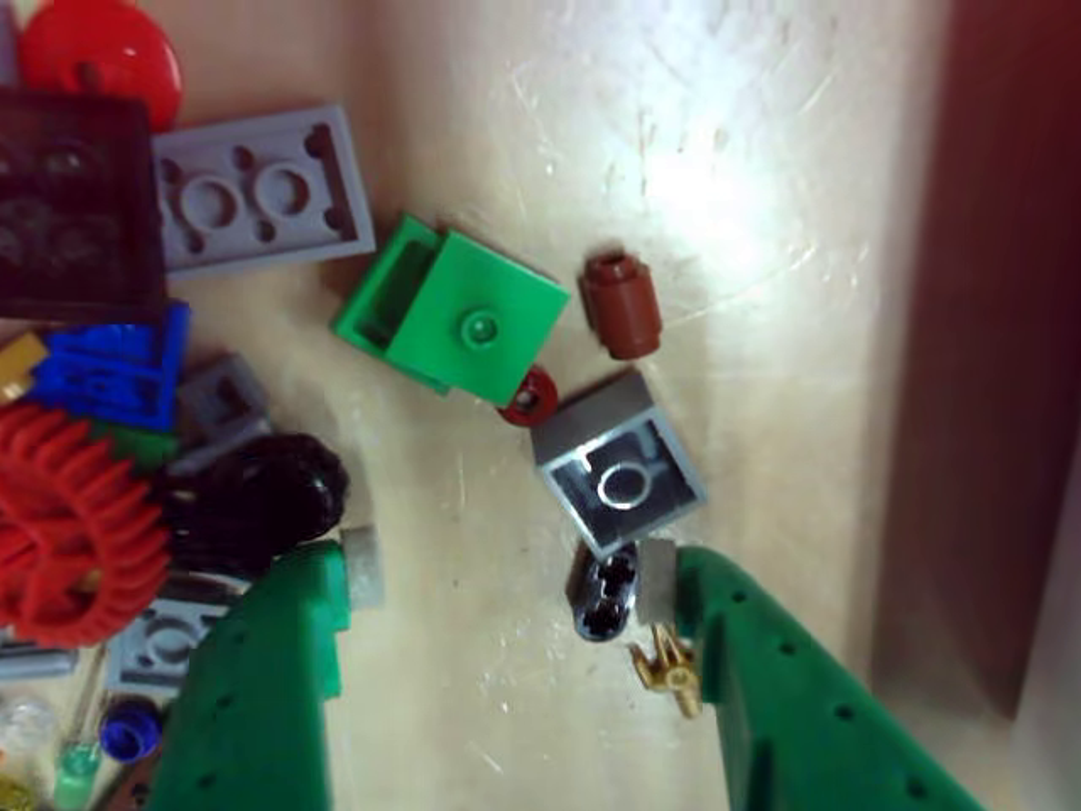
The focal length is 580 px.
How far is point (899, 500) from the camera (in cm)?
13.6
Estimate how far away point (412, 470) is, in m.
0.123
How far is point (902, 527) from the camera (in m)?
0.139
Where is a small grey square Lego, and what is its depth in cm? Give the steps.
Pixel: (610, 455)
Edge pixels: (578, 402), (653, 530)
Size in the image = √((653 - 578)² + (530 - 402)²) = 148 px
Actual size ≈ 3.2 cm
Distance = focal length × actual size / size in the image = 580 × 3.2 / 148 = 12.5 cm
